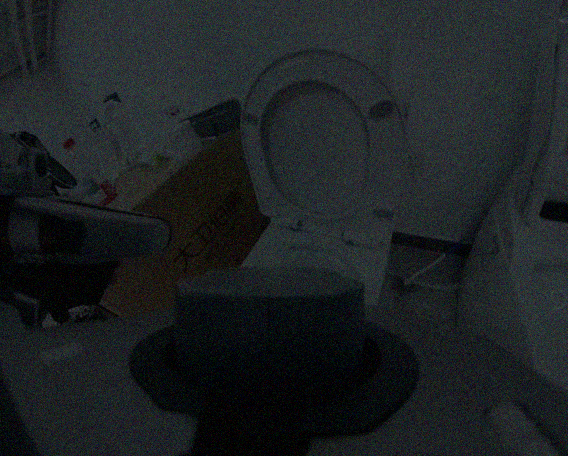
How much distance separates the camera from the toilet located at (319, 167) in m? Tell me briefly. 0.391 m, roughly.
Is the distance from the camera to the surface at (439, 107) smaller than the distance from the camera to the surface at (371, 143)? No.
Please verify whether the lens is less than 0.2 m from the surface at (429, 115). No.
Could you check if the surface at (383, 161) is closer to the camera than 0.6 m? Yes.
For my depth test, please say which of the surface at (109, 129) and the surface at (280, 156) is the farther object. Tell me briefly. The surface at (109, 129), I'd say.
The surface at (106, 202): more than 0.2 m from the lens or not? Yes.
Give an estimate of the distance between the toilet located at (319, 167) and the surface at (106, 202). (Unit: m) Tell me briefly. Close to 0.524 m.
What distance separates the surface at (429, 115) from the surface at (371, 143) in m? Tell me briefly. Somewhere around 0.357 m.
